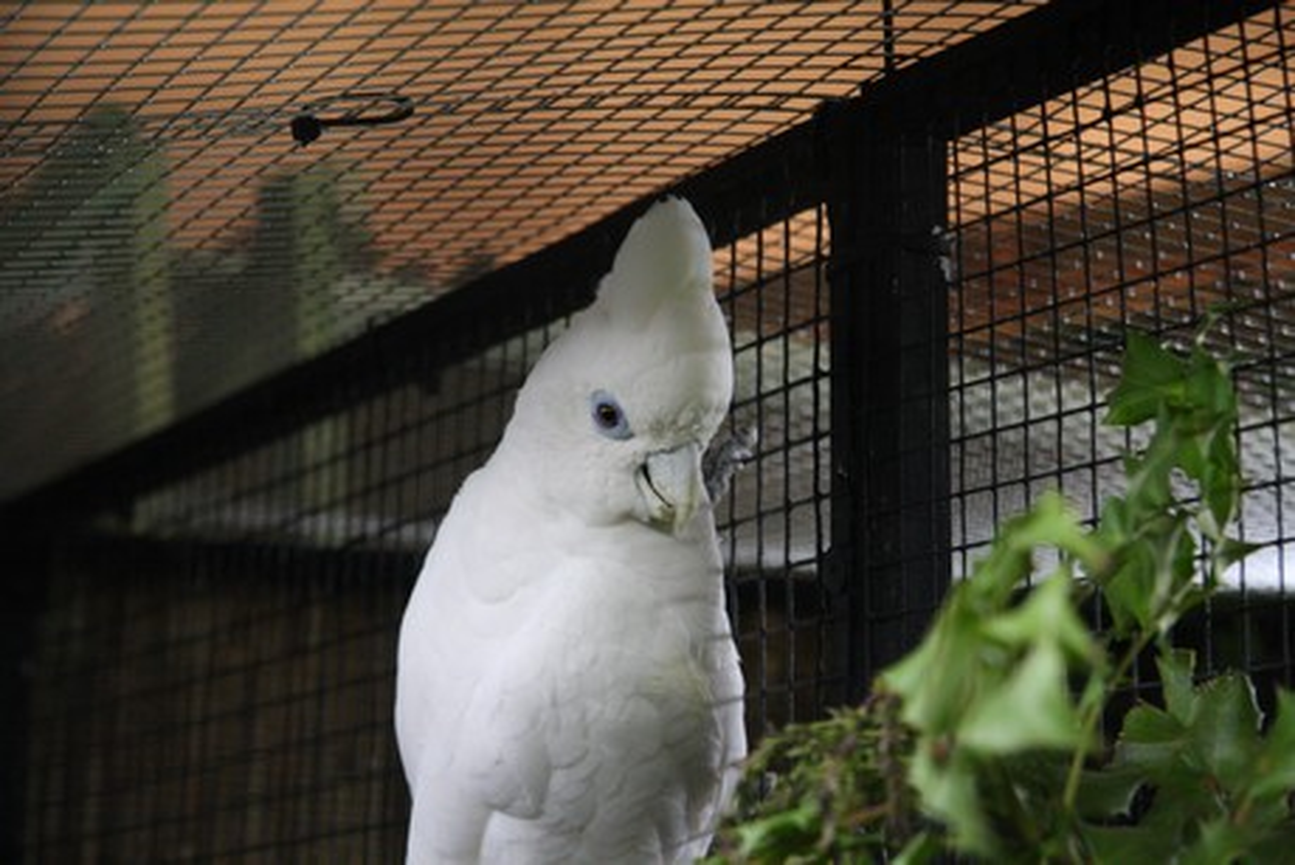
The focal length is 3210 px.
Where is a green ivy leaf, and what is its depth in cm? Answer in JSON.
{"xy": [1026, 708], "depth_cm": 102.6}
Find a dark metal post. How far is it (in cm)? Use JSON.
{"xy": [891, 384], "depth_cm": 153.8}
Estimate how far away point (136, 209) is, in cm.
166.5
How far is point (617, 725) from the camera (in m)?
1.474
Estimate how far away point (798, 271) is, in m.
1.626
